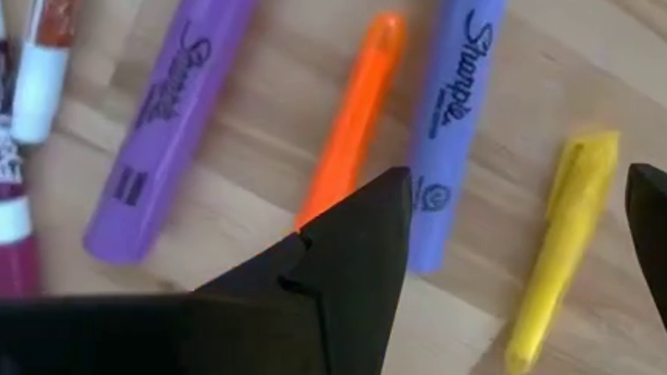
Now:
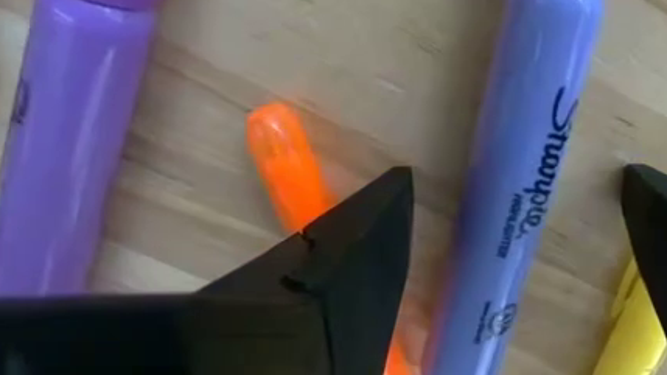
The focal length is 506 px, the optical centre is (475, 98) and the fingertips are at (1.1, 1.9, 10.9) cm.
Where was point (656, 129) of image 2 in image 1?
[572, 64]
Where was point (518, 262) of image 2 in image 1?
[449, 149]
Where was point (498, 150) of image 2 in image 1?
[436, 64]
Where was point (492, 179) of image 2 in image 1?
[430, 86]
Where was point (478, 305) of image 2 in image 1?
[416, 179]
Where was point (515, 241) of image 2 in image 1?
[441, 127]
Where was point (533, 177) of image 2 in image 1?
[453, 76]
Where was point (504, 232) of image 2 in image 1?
[432, 119]
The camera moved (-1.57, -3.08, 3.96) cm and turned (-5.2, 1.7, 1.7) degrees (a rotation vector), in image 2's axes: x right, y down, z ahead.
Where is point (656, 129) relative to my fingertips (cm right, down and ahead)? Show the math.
In image 1: (572, 64)
Lens distortion: small
Without the rotation = (572, 64) rotated by (5.2, -1.7, -1.7) degrees = (556, 15)
Shift in y = 15 − 129 = -114 px
Pixels from centre = 15 − 98 = -83 px
Depth = (focal length × move down − pixels from centre × move ahead) / shift = (506 × (-3.08) − (-83) × 3.96) / (-114) = (-1558.48 − (-328.68)) / (-114) = -1229.8 / (-114) = 10.8 cm
Right of the camera = (x − centre x) × depth / focal length = (656 − 475) × 10.8 / 506 = 3.9 cm
Down from the camera = (y − centre y) × depth / focal length = (129 − 98) × 10.8 / 506 = 0.7 cm
Offset = (right, down, depth) − fingertips = (3.9, 0.7, 10.8) − (1.1, 1.9, 10.9) = (2.8, -1.2, -0.1) cm
If I closed now, would that point be between the fingertips? maybe
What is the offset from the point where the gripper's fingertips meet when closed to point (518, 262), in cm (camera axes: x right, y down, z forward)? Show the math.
In image 1: (449, 149)
Lens distortion: small
Without the rotation = (449, 149) rotated by (5.2, -1.7, -1.7) degrees = (435, 104)
Shift in y = 104 − 262 = -158 px
Pixels from centre = 104 − 98 = 6 px
Depth = (focal length × move down − pixels from centre × move ahead) / shift = (506 × (-3.08) − 6 × 3.96) / (-158) = (-1558.48 − 23.76) / (-158) = -1582.24 / (-158) = 10.0 cm
Right of the camera = (x − centre x) × depth / focal length = (518 − 475) × 10.0 / 506 = 0.8 cm
Down from the camera = (y − centre y) × depth / focal length = (262 − 98) × 10.0 / 506 = 3.2 cm
Offset = (right, down, depth) − fingertips = (0.8, 3.2, 10.0) − (1.1, 1.9, 10.9) = (-0.3, 1.3, -0.9) cm
If I closed now, would that point be between the fingertips? yes
